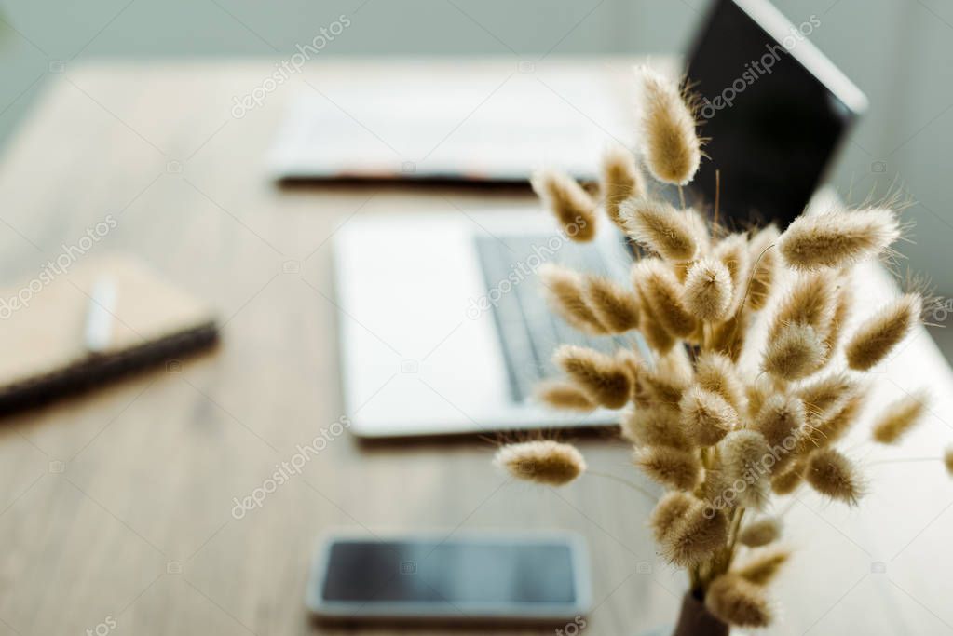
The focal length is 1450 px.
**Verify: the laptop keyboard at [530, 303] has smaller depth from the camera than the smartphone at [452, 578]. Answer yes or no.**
no

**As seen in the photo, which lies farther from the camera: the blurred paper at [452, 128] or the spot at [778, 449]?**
blurred paper at [452, 128]

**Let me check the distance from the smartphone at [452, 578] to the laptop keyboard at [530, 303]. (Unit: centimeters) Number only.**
26.3

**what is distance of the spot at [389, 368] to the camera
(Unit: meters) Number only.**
0.920

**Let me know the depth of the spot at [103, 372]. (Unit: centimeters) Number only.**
90.2

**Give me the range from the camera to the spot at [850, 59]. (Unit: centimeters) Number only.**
157.5

